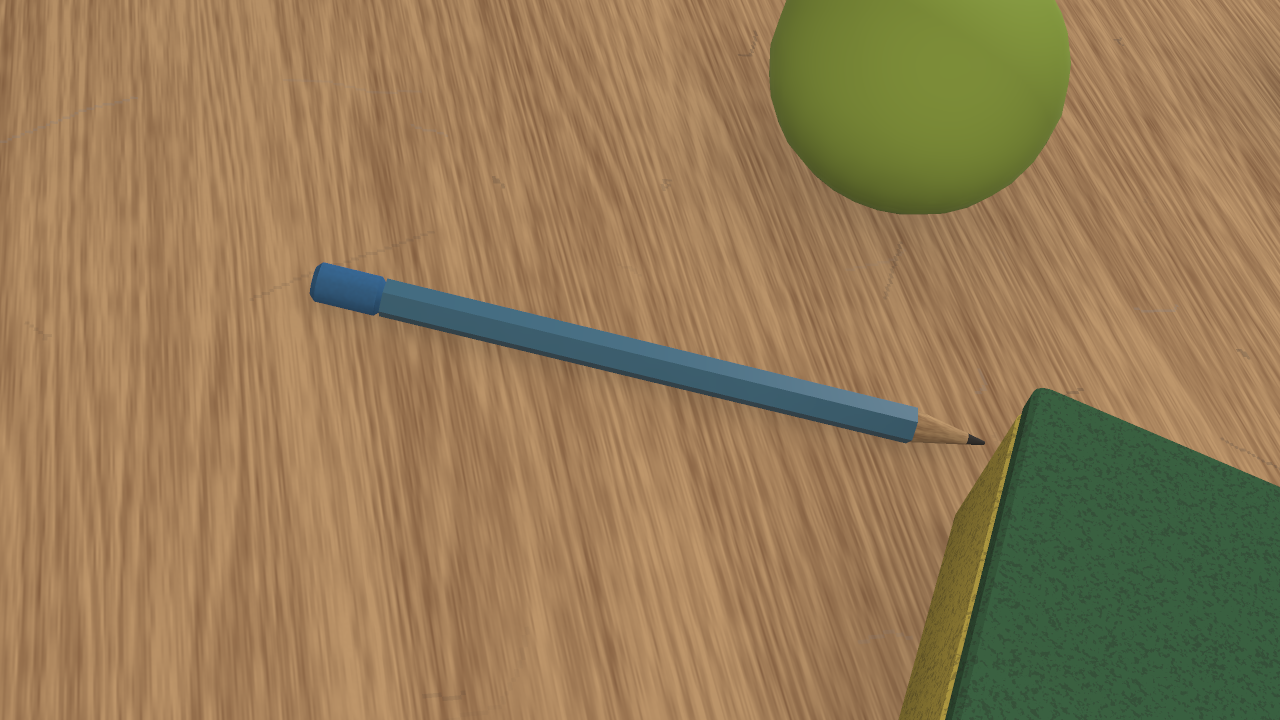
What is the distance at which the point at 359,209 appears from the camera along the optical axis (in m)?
0.312

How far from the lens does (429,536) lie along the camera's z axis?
0.863 feet

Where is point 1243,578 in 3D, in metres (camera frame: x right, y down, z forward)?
(0.097, 0.035, 0.245)

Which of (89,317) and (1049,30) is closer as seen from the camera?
(89,317)

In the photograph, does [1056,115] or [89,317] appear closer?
[89,317]

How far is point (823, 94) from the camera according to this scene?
12.47 inches

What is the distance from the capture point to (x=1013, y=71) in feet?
1.015

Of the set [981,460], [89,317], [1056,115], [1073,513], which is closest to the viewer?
[1073,513]

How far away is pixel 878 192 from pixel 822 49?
1.31 inches

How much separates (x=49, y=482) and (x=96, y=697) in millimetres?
41

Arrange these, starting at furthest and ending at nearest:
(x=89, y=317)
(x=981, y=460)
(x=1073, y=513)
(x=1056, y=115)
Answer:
(x=1056, y=115) > (x=981, y=460) > (x=89, y=317) > (x=1073, y=513)

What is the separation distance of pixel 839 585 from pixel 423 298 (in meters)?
0.094

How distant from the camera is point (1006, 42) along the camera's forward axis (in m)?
0.308

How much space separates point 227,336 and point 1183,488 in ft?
0.562

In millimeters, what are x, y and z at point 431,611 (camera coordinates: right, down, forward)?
(-35, 42, 253)

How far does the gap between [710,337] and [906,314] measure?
0.047 metres

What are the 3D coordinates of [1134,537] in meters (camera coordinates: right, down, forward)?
(0.080, 0.029, 0.246)

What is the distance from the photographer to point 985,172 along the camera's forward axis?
1.050 ft

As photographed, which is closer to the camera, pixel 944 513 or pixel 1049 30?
pixel 944 513

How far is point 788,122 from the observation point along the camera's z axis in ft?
1.086

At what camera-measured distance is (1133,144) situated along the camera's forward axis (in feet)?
1.284

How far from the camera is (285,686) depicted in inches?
9.38

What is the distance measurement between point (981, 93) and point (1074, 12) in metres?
0.139
